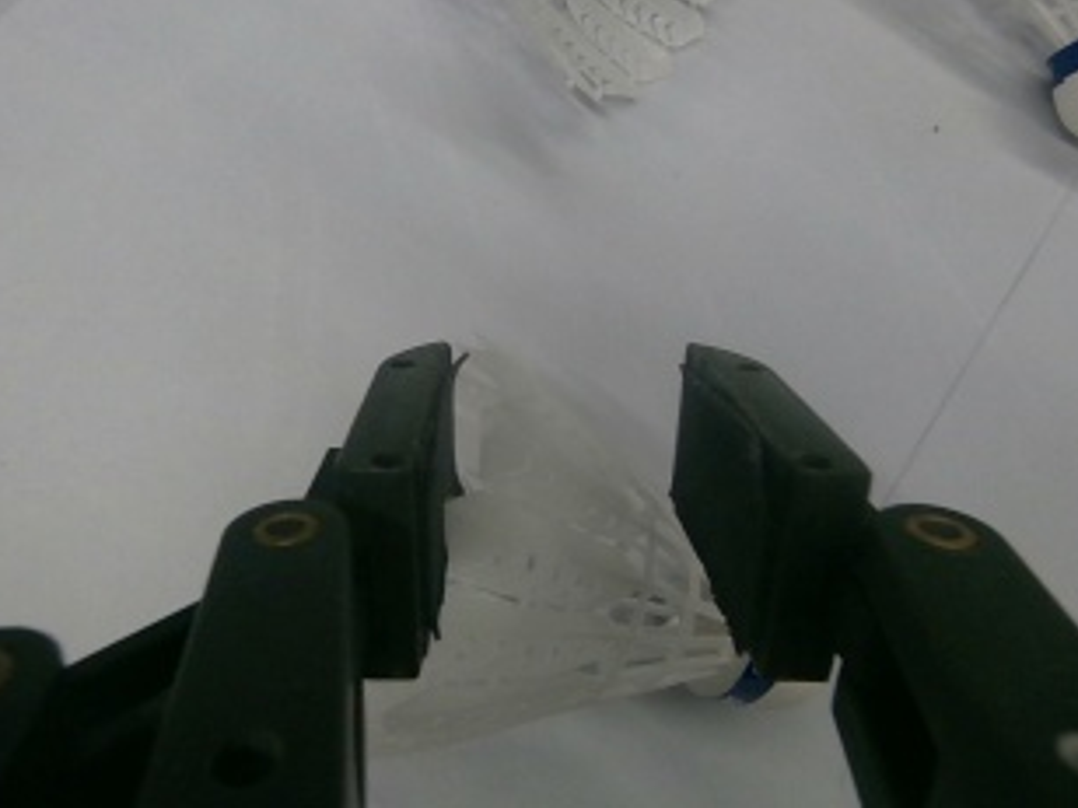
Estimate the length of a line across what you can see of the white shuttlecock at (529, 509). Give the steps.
Actual size ≈ 6.8 cm
Edges: (505, 362), (562, 707)
Apparent size = √((562 − 505)² + (707 − 362)²) = 350 px
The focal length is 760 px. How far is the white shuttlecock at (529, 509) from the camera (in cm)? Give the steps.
Depth = focal length × actual size ÷ apparent size = 760 × 6.8 ÷ 350 = 14.8 cm
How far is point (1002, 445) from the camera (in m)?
0.152
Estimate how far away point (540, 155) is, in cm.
17.4
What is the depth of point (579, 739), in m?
0.137
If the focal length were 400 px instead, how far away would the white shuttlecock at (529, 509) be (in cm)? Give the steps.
Depth = focal length × actual size ÷ apparent size = 400 × 6.8 ÷ 350 = 7.8 cm
